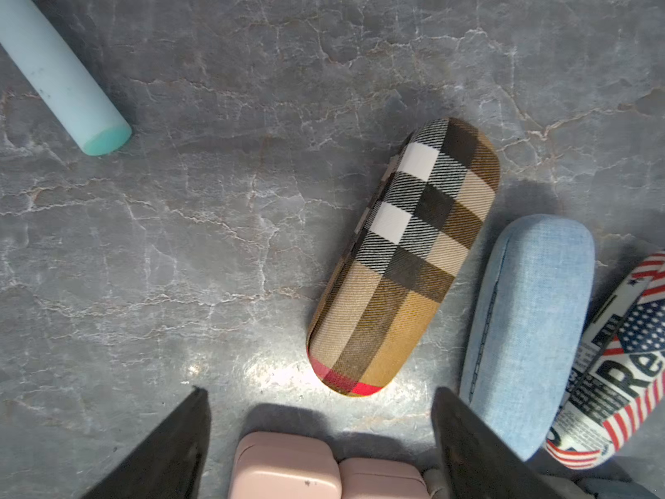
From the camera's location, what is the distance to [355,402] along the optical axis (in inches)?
7.99

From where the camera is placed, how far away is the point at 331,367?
160 mm

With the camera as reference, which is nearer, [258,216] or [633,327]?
[258,216]

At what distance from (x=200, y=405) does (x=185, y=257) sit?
103 millimetres

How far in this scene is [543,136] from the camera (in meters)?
0.193

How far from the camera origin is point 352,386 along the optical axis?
16.6cm

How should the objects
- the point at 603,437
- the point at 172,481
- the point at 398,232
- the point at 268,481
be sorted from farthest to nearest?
1. the point at 603,437
2. the point at 268,481
3. the point at 398,232
4. the point at 172,481

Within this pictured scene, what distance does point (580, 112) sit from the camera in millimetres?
194

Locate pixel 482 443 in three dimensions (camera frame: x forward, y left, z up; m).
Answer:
(0.074, -0.038, -0.046)

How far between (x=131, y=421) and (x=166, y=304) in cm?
8.1

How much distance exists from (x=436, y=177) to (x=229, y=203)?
4.64 inches

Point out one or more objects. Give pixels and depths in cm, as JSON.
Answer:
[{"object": "teal tube", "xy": [55, 77], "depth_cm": 12.0}, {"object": "tan plaid case", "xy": [404, 258], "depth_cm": 15.0}]

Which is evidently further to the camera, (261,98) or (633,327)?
(633,327)

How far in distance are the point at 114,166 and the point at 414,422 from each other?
0.255 metres

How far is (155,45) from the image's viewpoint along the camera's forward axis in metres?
0.147

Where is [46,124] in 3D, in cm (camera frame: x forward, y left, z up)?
(14.4, 15.9, 6.5)

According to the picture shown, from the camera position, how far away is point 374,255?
14.9 cm

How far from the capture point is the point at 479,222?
0.162m
